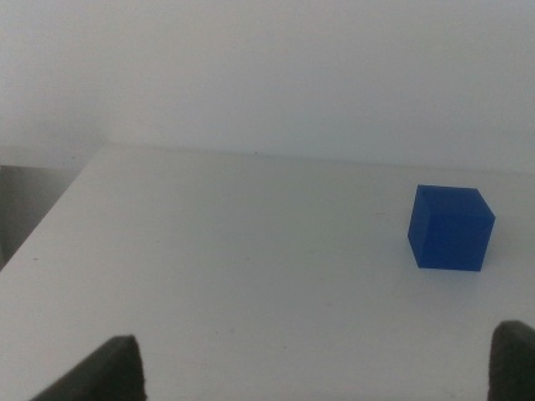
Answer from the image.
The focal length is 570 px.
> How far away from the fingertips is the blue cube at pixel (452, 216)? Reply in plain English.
The distance from the fingertips to the blue cube at pixel (452, 216) is 33.7 cm.
